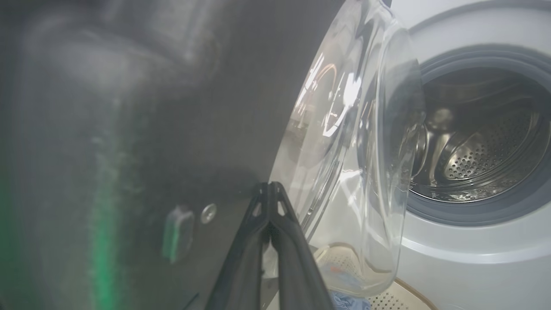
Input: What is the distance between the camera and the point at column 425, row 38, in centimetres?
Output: 32.6 cm.
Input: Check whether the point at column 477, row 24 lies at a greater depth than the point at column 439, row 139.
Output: No.
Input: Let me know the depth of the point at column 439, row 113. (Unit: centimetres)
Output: 60.6 cm.
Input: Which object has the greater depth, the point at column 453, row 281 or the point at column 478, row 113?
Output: The point at column 478, row 113.
